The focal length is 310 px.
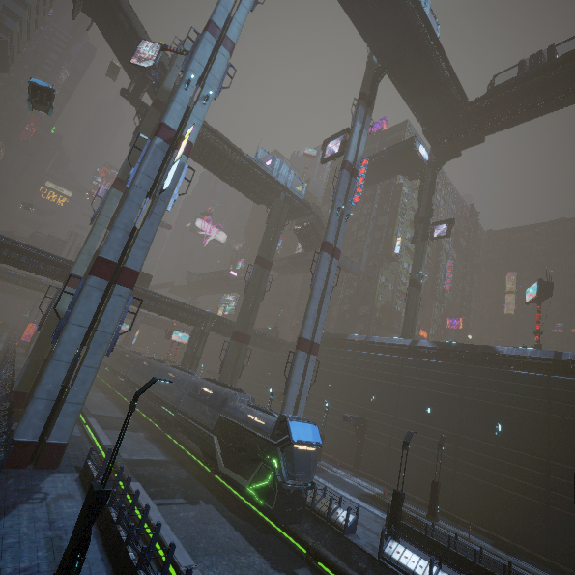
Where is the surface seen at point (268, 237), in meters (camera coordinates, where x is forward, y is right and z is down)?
(36.89, -2.27, -5.98)

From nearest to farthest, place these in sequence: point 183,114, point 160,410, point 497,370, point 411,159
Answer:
1. point 183,114
2. point 497,370
3. point 160,410
4. point 411,159

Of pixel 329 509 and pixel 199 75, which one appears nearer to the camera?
pixel 329 509

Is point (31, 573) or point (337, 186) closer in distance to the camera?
point (31, 573)

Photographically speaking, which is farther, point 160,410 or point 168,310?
point 168,310

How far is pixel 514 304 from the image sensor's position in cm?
7863

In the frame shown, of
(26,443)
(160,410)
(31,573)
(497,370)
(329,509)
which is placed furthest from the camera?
(160,410)

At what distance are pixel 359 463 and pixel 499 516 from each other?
39.5ft

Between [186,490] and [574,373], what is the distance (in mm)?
28512

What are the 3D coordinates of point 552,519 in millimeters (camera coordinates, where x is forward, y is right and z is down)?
(20359, 17780, 15564)

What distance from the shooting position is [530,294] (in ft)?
118

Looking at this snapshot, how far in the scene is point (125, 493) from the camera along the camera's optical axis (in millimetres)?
12706

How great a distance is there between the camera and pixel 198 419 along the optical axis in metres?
24.8

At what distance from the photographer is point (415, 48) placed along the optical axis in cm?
3144

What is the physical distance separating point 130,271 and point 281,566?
16.1m

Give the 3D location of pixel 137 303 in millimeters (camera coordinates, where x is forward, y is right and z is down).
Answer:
(34576, -16576, 1826)

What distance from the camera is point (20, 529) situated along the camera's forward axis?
10158 millimetres

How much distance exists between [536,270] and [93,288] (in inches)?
3724

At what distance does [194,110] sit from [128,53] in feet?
63.5

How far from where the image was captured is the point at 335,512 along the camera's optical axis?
667 inches

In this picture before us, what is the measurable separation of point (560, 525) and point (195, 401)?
2760 centimetres

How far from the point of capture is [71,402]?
15.2m

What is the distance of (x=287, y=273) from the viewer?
61429 mm
